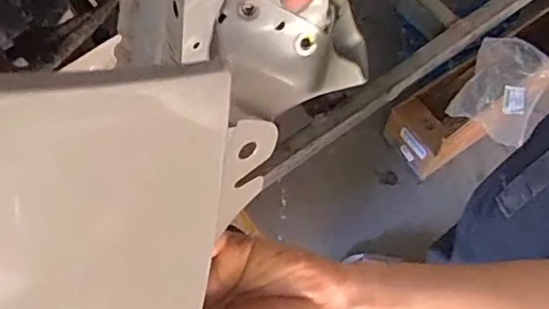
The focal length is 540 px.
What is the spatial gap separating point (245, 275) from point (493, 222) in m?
0.57

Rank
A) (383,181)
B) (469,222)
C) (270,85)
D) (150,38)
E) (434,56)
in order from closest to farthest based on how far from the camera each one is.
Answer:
(150,38)
(270,85)
(469,222)
(434,56)
(383,181)

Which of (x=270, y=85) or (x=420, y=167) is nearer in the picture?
(x=270, y=85)

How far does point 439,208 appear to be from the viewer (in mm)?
1325

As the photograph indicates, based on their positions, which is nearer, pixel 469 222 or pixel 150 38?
pixel 150 38

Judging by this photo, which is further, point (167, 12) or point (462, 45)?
point (462, 45)

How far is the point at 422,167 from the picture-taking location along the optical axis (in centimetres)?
127.8

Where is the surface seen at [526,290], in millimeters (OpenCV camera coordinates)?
(153, 83, 337)

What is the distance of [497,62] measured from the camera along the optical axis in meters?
1.19

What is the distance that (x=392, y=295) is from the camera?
13.10 inches

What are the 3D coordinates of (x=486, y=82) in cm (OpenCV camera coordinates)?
(44.4, -15.0, 117.1)

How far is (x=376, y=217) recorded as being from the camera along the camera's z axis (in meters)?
1.31

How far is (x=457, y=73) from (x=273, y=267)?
1089 millimetres

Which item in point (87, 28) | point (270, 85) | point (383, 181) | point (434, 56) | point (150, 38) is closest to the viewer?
point (150, 38)

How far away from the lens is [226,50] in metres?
0.36

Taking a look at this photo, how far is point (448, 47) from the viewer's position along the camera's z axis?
118.6cm

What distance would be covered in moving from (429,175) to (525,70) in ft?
1.01

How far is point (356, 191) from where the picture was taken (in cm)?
132.3

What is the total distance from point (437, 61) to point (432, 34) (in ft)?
0.19

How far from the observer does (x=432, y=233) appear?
1305mm

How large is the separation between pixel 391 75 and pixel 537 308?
0.87m

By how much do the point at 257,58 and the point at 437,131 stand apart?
948 mm

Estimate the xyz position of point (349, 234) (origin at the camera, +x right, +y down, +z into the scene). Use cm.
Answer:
(17.6, 19.0, 128.7)
